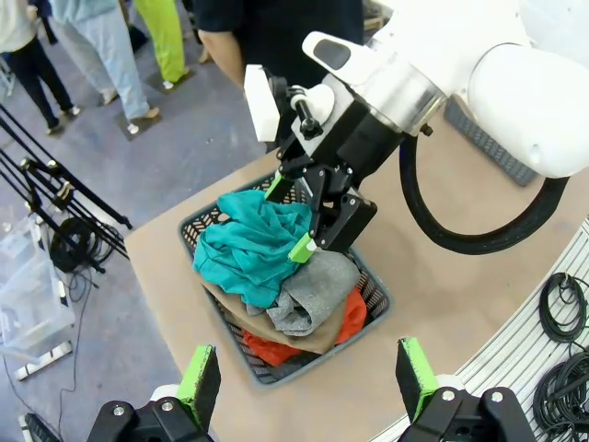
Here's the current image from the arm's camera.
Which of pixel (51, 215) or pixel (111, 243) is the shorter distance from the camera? pixel (111, 243)
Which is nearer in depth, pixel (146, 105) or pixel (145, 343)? pixel (145, 343)
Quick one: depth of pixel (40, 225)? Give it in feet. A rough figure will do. 6
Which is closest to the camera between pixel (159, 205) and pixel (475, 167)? pixel (475, 167)
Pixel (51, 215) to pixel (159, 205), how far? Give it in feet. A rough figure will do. 3
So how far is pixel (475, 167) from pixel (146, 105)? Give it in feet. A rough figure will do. 7
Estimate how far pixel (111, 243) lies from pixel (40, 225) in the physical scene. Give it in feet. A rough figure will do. 3
